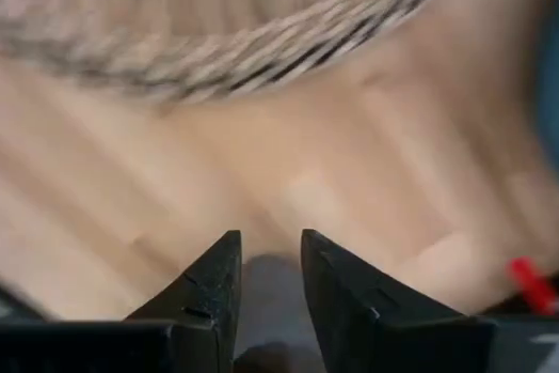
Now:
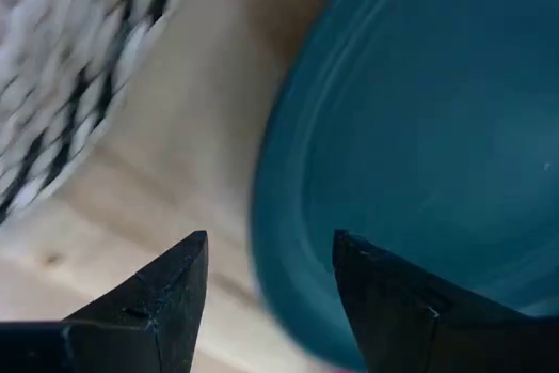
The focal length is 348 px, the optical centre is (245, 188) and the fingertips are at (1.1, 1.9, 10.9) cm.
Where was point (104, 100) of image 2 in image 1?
out of view
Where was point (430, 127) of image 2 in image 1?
out of view
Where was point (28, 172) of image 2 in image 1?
[398, 4]
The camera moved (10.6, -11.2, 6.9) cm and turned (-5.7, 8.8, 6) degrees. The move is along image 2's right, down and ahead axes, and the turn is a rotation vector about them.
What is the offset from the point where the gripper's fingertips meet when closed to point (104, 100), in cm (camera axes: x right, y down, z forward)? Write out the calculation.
Match in image 1: out of view, so can't triangulate
Depth by eye ≈ 9.6 cm
Right of the camera = (x − centre x) × depth / focal length = (104 − 245) × 9.6 / 348 = -3.9 cm
Down from the camera = (y − centre y) × depth / focal length = (100 − 188) × 9.6 / 348 = -2.4 cm
Offset = (right, down, depth) − fingertips = (-3.9, -2.4, 9.6) − (1.1, 1.9, 10.9) = (-5.0, -4.3, -1.3) cm
Between the fingers? no
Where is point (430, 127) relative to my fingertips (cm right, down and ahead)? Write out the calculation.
Match in image 1: out of view, so can't triangulate
Depth by eye ≈ 12.0 cm
Right of the camera = (x − centre x) × depth / focal length = (430 − 245) × 12.0 / 348 = 6.4 cm
Down from the camera = (y − centre y) × depth / focal length = (127 − 188) × 12.0 / 348 = -2.1 cm
Offset = (right, down, depth) − fingertips = (6.4, -2.1, 12.0) − (1.1, 1.9, 10.9) = (5.3, -4.0, 1.1) cm
Between the fingers? no
